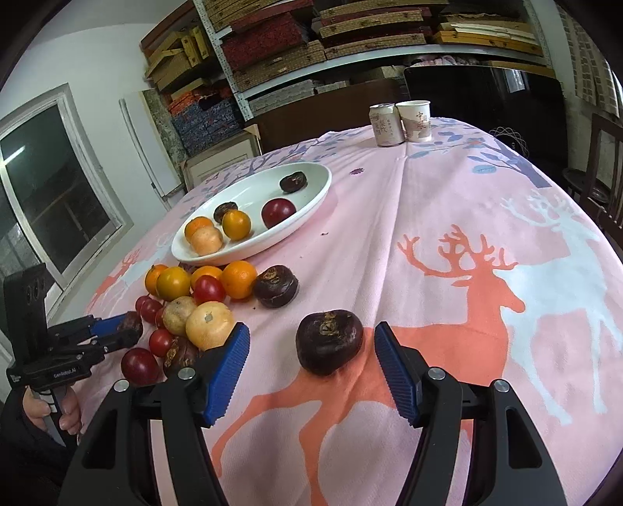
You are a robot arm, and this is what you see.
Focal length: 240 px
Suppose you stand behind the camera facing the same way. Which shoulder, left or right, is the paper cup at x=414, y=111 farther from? Left
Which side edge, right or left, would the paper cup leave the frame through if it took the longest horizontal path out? Left
